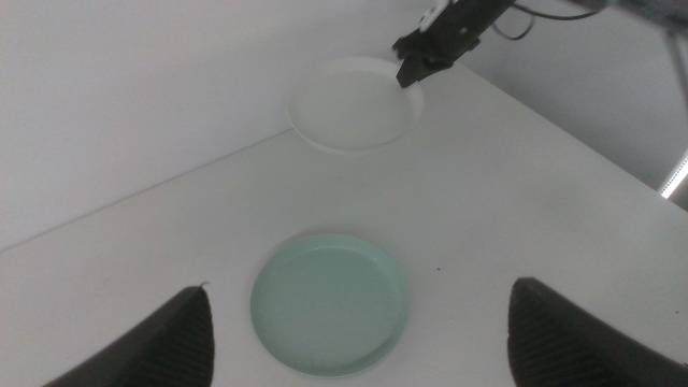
Looking at this photo, what's the depth of pixel x=617, y=195?
Answer:
0.705m
how about pixel x=591, y=292, is it farther than 1m from the camera
Write 1 for yes and 0 for no.
Answer:
0
Pixel x=555, y=79 is it farther from camera than pixel x=25, y=169? Write 1 for yes and 0 for no.
Answer:
1
Give the depth of pixel x=19, y=134 relative to the camera.
Answer:
0.543m
Tell me the distance between pixel x=628, y=281 and pixel x=591, y=292.
Answer:
0.054m
What's the z-distance of pixel x=628, y=281 from the camera?
Answer:
0.610m
Can you tell how far pixel x=175, y=200 is from the camera?
Answer:
0.684m
